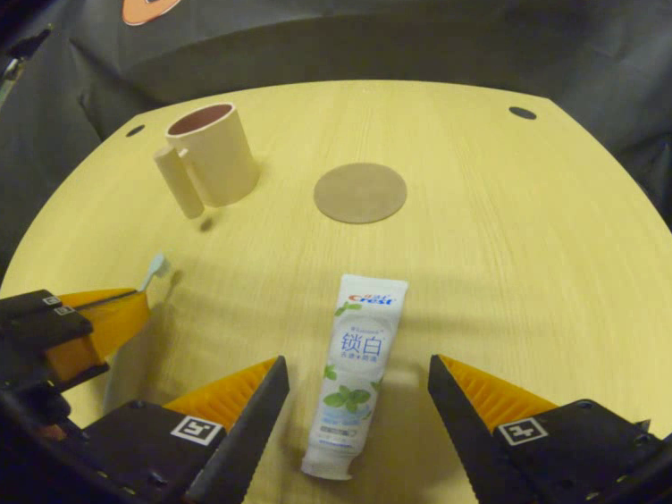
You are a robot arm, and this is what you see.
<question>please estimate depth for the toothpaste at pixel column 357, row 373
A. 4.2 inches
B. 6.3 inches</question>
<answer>B</answer>
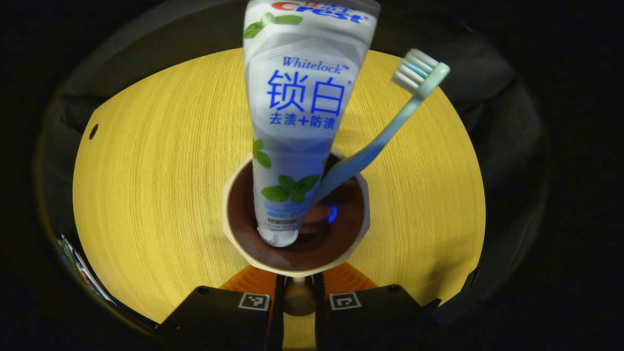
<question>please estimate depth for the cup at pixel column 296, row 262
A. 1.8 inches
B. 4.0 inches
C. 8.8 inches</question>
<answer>B</answer>
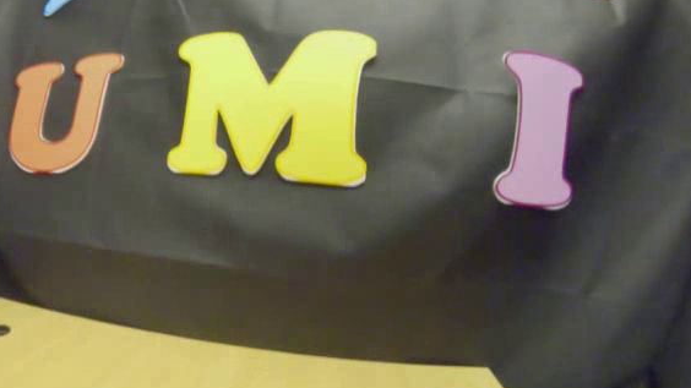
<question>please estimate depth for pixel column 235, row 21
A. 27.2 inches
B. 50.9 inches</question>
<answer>A</answer>
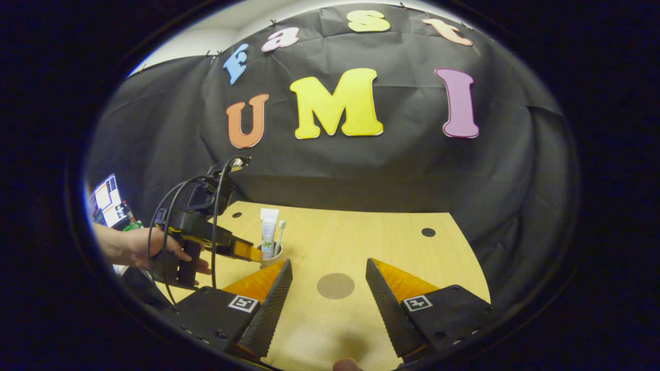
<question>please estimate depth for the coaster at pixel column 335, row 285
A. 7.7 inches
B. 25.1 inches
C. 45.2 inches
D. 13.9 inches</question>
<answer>D</answer>
